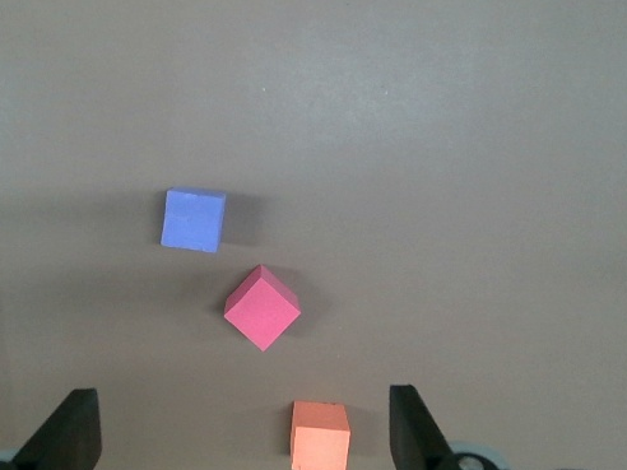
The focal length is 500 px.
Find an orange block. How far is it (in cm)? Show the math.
Position in the image: (319, 443)
Opposite edges: (291, 437), (348, 441)
Span in pixels = sqrt((348 - 291)^2 + (441 - 437)^2) = 57 px
Actual span ≈ 6.5 cm
Distance from the camera = focal length * actual span / span in pixels = 500 * 6.5 / 57 = 57.0 cm
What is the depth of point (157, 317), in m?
0.586
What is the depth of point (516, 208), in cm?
57.3
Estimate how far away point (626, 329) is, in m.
0.599
